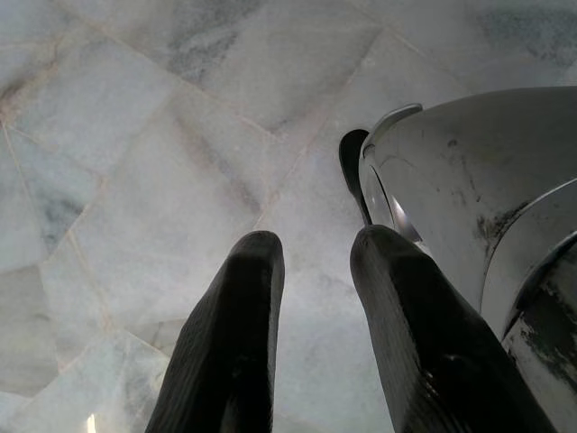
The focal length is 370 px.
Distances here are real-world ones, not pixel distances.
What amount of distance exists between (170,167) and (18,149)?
0.30m

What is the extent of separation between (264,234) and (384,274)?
0.106 feet

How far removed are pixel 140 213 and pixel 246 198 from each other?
0.658ft

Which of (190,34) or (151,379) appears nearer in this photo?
(190,34)

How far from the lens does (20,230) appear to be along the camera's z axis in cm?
70.6

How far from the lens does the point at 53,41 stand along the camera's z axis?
0.66m

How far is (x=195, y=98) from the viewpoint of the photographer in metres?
0.64

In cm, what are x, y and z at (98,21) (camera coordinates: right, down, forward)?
(-33.7, -34.2, 64.8)

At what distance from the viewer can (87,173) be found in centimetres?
67.9

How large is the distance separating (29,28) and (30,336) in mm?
579

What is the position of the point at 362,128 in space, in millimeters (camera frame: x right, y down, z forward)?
(121, -146, 619)

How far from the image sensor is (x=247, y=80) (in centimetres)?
63.0

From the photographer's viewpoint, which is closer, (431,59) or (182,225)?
(431,59)

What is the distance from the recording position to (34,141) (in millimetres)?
682

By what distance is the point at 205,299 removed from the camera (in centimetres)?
7.0

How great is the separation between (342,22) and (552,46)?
337mm

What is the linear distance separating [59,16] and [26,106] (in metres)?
0.17

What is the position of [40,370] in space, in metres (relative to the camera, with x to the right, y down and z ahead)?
(-0.499, 0.308, 0.737)

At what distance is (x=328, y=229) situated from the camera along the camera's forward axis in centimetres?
64.6

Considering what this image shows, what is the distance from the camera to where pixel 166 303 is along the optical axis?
0.69 m

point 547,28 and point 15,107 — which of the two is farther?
point 15,107
